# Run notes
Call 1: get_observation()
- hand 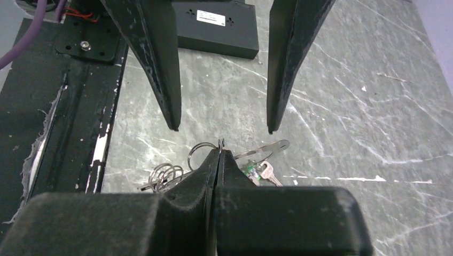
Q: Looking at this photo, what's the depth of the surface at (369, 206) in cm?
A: That's 36.2 cm.
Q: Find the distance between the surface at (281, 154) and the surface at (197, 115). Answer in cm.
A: I get 13.8 cm.
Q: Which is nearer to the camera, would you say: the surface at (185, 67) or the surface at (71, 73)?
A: The surface at (71, 73) is nearer.
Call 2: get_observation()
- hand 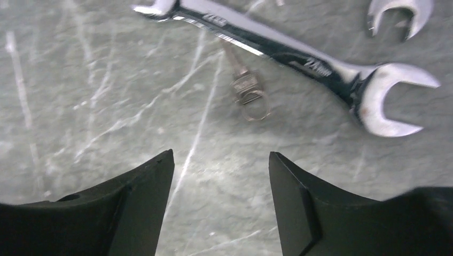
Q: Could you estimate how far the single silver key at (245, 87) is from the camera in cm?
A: The depth is 17.6 cm.
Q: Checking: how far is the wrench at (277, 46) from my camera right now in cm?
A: Estimated at 15.8 cm.
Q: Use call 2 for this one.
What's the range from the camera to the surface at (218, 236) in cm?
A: It's roughly 21.6 cm from the lens.
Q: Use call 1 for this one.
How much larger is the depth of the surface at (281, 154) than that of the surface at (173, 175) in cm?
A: By about 5.7 cm.
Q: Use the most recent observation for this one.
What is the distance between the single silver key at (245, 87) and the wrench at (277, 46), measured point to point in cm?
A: Looks like 3.8 cm.
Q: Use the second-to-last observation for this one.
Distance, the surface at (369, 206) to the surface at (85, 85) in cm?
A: The distance is about 44.8 cm.
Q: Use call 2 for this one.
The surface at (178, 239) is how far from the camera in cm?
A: 23.0 cm from the camera.
